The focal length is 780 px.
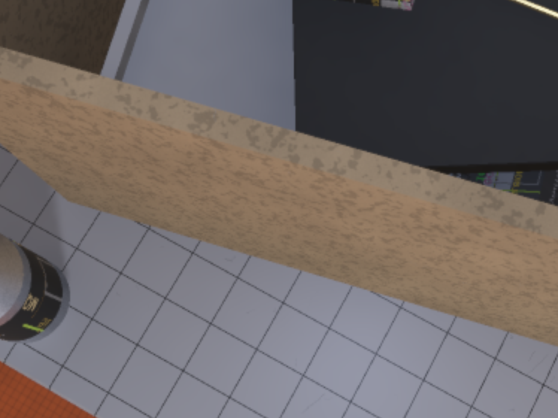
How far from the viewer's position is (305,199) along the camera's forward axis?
0.328 meters

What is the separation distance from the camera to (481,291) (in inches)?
15.48

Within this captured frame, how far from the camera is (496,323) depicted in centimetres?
46.4

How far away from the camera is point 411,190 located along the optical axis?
0.916 feet

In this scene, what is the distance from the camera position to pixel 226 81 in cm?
43.2

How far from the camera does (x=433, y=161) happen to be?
14.81 inches

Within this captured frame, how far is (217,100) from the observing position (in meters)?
0.432

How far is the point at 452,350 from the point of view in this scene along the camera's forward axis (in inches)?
18.84

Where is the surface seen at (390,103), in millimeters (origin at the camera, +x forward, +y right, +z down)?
(381, 55, -52)

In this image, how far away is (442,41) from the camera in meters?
0.379

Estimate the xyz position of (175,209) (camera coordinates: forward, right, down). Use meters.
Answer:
(0.435, -0.057, 0.000)

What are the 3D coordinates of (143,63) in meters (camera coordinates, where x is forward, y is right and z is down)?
(0.429, -0.073, -0.079)
